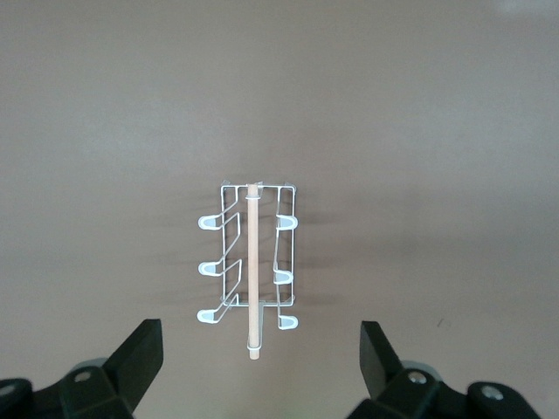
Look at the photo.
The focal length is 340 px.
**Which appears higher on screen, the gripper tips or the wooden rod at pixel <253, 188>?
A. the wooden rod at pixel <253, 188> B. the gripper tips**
A.

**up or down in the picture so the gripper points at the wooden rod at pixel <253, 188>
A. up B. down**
A.

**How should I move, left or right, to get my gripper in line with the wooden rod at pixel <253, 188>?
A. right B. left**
B.

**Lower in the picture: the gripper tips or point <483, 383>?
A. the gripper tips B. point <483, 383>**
B.

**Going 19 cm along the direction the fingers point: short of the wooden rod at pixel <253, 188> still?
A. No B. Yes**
B.

